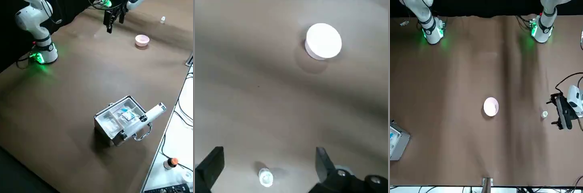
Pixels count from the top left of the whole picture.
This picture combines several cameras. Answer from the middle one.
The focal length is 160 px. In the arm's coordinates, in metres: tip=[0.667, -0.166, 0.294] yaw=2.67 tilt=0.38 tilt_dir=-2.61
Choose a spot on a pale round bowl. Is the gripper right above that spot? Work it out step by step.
Pale round bowl: pixel (323, 41)
Going straight down, the gripper lands at: (256, 136)
Gap right in the picture: about 0.199 m
Gap up in the picture: about 0.289 m
Picture right, in the arm's axes = (cos(yaw), sin(yaw)) = (cos(2.67), sin(2.67)) = (-0.891, 0.454)
Picture up, in the arm's axes = (-sin(yaw), cos(yaw)) = (-0.454, -0.891)
Move = gap right * picture right + gap up * picture up = 0.199 * (-0.891, 0.454) + 0.289 * (-0.454, -0.891) = (-0.309, -0.167) m
Goal = tip + move = (0.667, -0.166) + (-0.309, -0.167) = (0.358, -0.333) m
Length of the move = sqrt((-0.309)^2 + (-0.167)^2) = 0.351 m
Lined up (within 0.02 m)? 0.351 >= 0.02, so no
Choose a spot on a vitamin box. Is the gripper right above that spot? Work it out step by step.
Vitamin box: pixel (265, 177)
Going straight down, the gripper lands at: (256, 136)
Gap right in the picture: about 0.023 m
Gap up in the picture: about -0.096 m
Picture right, in the arm's axes = (cos(yaw), sin(yaw)) = (cos(2.67), sin(2.67)) = (-0.891, 0.454)
Picture up, in the arm's axes = (-sin(yaw), cos(yaw)) = (-0.454, -0.891)
Move = gap right * picture right + gap up * picture up = 0.023 * (-0.891, 0.454) + (-0.096) * (-0.454, -0.891) = (0.023, 0.096) m
Goal = tip + move = (0.667, -0.166) + (0.023, 0.096) = (0.690, -0.070) m
Length of the move = sqrt(0.023^2 + 0.096^2) = 0.099 m
Lined up (within 0.02 m)? 0.099 >= 0.02, so no
